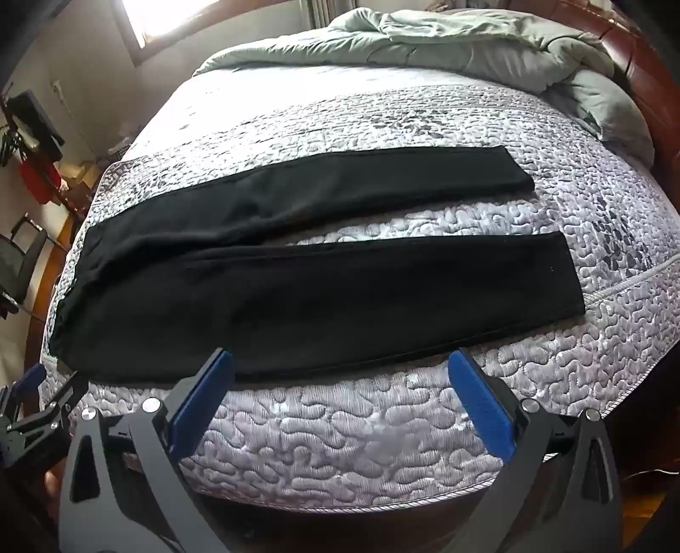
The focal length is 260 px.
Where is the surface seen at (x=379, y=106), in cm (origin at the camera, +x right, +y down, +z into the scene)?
(8.5, -38.2, 48.5)

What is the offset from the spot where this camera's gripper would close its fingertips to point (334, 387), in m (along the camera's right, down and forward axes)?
(-0.008, 0.065, 0.101)

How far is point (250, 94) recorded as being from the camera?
2.244ft

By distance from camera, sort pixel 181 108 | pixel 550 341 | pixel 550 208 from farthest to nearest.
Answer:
1. pixel 181 108
2. pixel 550 208
3. pixel 550 341

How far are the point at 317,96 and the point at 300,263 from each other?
1.802 ft

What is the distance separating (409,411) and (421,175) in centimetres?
28.6

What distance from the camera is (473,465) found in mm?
172

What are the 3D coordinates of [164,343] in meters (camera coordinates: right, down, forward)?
(-0.219, 0.079, 0.261)

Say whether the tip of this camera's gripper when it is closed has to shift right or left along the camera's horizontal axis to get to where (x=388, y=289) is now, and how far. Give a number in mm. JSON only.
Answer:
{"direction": "right", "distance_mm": 46}

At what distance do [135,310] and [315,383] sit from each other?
277 millimetres

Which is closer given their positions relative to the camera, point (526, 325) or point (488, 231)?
point (526, 325)

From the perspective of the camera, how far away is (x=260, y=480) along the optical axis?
0.19 metres

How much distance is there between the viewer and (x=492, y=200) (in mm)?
300

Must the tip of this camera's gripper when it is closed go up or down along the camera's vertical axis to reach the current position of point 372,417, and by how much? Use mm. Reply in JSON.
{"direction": "down", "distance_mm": 89}

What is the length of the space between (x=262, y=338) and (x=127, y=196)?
1.841ft

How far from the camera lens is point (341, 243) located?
0.29m

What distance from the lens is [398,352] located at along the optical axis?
0.774ft

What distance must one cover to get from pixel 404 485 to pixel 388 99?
0.69 m

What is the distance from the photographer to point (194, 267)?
0.989 feet

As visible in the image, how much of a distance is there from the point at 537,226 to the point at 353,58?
0.86 meters

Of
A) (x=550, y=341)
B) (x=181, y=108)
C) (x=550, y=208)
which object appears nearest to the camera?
(x=550, y=341)

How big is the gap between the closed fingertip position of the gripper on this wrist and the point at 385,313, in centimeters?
13.0

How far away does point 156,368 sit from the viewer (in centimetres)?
24.6

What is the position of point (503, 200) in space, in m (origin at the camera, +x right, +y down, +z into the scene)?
(0.222, -0.107, 0.297)

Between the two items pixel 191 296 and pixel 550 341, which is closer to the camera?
pixel 550 341

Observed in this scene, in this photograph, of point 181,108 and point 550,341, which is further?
point 181,108

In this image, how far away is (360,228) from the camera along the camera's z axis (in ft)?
1.01
